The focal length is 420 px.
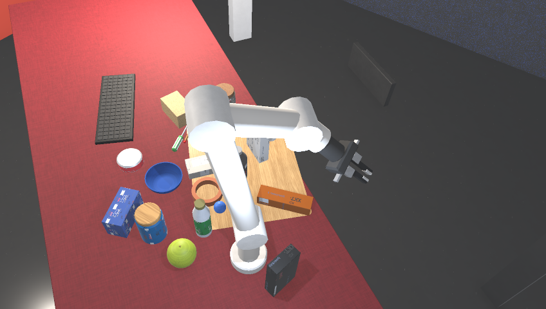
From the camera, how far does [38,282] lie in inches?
83.02

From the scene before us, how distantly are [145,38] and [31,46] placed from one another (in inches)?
18.86

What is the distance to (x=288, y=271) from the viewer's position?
111.8 centimetres

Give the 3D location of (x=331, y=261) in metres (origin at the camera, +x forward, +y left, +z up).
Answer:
(1.253, -0.176, -0.322)

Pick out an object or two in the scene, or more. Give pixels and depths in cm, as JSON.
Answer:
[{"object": "keyboard", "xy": [116, 109], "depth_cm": 156.8}, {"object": "box", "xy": [198, 167], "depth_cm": 140.5}, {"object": "bowl", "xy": [163, 177], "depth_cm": 140.3}]

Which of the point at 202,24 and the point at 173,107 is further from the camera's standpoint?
the point at 202,24

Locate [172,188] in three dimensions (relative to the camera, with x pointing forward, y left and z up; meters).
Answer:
(1.332, 0.321, -0.111)

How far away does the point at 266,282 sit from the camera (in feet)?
3.76

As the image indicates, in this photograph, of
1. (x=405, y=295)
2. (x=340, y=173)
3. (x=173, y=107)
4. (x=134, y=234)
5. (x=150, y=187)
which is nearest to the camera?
(x=340, y=173)

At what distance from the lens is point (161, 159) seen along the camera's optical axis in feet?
4.77

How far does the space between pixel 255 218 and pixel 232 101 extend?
0.65 metres

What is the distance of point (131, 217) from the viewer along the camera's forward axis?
49.68 inches

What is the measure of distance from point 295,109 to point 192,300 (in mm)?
631

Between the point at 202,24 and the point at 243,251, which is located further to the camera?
the point at 202,24

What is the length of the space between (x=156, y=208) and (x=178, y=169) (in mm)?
229

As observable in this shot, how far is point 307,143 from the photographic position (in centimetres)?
91.0

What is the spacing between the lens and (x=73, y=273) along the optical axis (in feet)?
3.89

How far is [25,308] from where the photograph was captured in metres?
2.02
